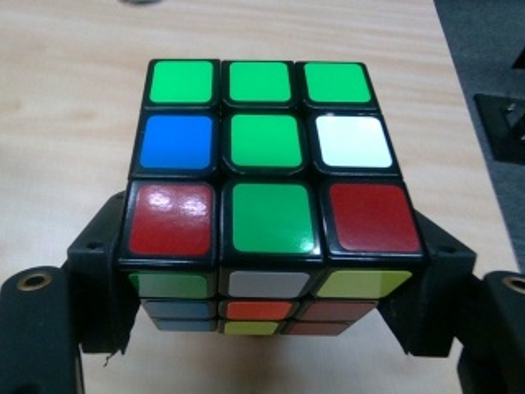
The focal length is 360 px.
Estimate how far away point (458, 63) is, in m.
1.343
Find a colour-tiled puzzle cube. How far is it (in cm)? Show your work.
Pixel: (271, 242)
Edge pixels: (126, 194), (408, 201)
Size in pixels = √((408 − 126)² + (201 − 194)²) = 282 px
Physical size ≈ 4.9 cm
Depth = focal length × physical size / size in pixels = 360 × 4.9 / 282 = 6.3 cm
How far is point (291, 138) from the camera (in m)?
0.069
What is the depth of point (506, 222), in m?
0.916
